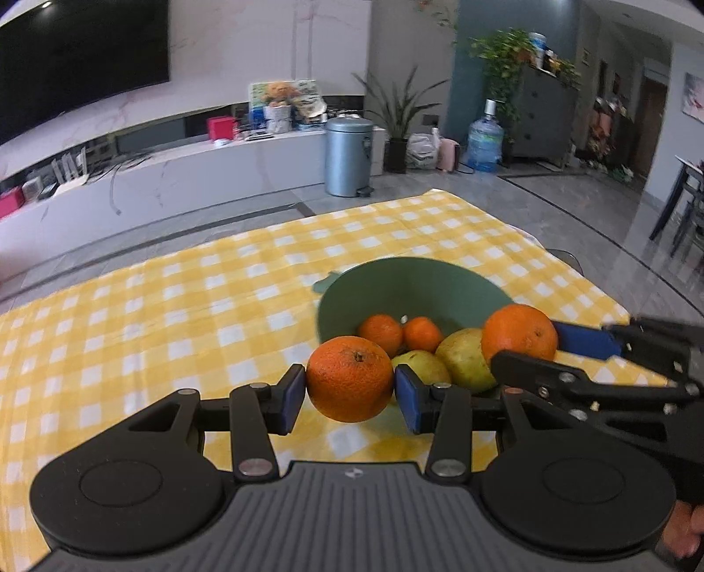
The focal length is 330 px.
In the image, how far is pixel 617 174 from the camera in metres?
3.42

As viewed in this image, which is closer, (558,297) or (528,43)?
(558,297)

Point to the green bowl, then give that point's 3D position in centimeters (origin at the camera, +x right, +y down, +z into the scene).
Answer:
(396, 282), at (4.6, -1.3, 35.2)

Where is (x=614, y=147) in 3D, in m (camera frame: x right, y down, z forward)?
(3.915, -2.195, 3.366)

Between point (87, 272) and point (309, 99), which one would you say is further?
point (309, 99)

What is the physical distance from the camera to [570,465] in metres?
0.05

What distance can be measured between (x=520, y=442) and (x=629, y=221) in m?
3.08

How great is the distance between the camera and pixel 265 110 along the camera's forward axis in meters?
1.55

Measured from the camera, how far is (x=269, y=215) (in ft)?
4.86

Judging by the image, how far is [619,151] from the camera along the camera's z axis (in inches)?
132.22

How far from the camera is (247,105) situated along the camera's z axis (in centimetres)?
156.5

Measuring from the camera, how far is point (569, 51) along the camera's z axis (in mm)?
2266

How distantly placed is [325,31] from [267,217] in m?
1.20

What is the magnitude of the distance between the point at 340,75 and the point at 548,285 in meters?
1.85

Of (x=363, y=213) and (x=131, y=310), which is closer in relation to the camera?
(x=131, y=310)

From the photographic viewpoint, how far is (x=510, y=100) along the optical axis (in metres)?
2.13

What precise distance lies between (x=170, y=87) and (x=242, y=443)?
6.096ft

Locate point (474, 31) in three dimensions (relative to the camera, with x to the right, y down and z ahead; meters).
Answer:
(0.946, -2.047, 1.811)
